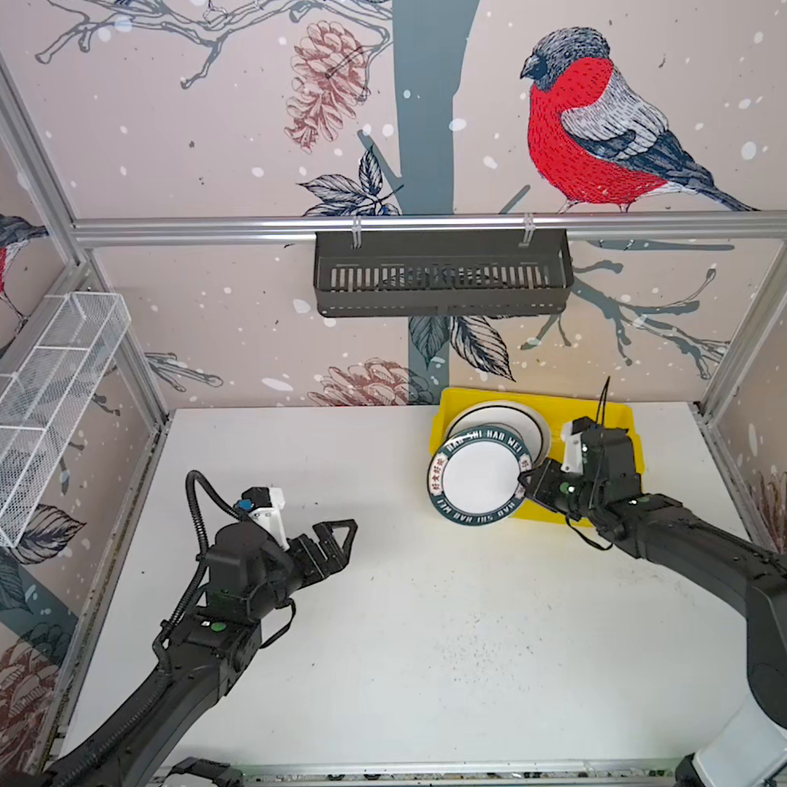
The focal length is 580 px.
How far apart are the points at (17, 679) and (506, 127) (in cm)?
109.1
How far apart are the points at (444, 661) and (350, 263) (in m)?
0.666
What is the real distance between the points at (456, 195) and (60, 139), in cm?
61.1
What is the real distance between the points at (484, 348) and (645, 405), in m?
0.377
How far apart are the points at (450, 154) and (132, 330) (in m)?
0.688
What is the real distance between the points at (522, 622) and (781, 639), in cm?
49.0
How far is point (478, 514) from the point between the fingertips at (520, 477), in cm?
9.2
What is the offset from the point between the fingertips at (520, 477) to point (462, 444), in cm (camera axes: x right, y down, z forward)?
-8.8, -5.6, 6.6
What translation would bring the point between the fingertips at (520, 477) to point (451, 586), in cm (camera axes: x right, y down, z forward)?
-11.0, 18.6, 3.5
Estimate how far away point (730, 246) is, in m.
1.016
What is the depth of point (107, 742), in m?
0.466
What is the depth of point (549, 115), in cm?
87.1
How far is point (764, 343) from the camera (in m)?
1.126
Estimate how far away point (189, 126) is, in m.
0.833
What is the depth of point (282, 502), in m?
0.783
